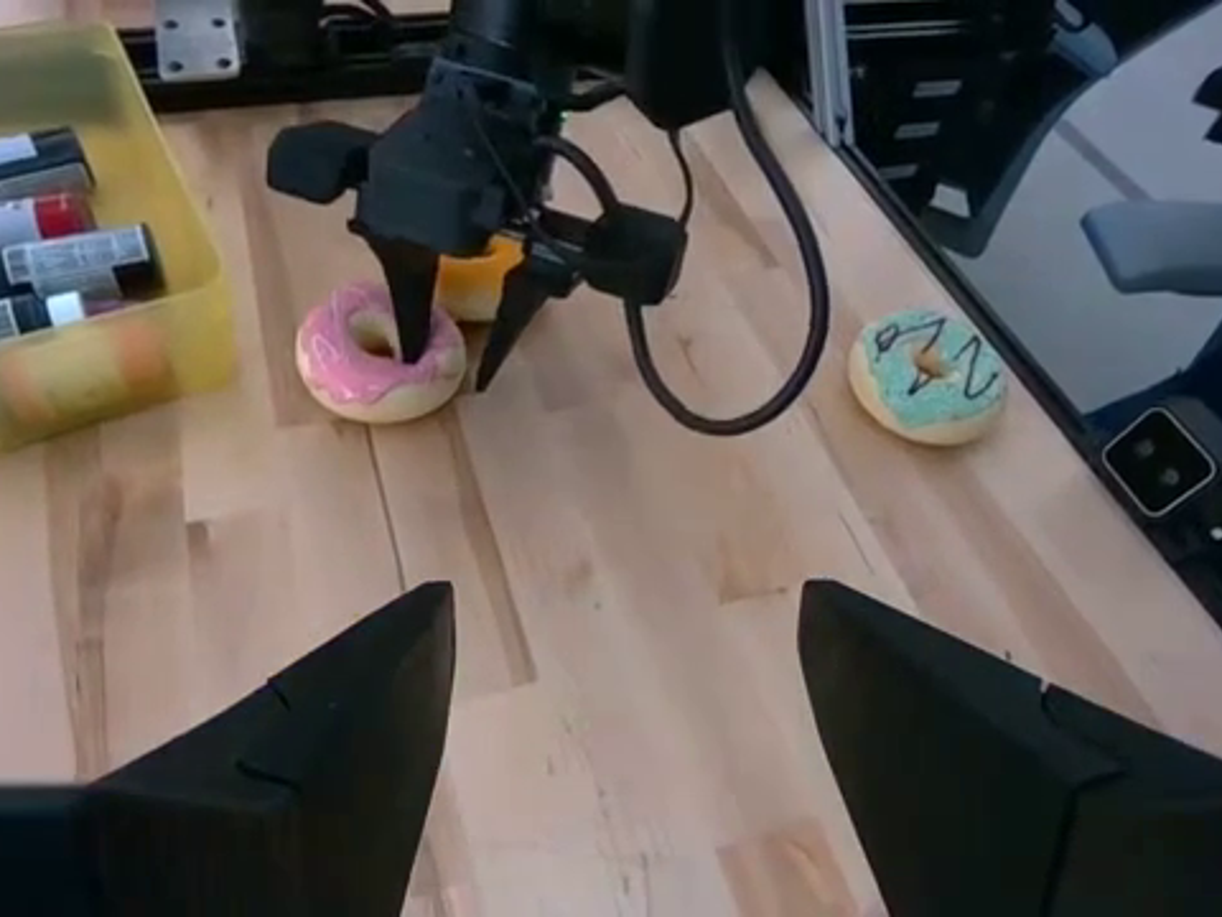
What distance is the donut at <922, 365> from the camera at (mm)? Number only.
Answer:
425
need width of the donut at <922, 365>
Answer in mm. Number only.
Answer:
77
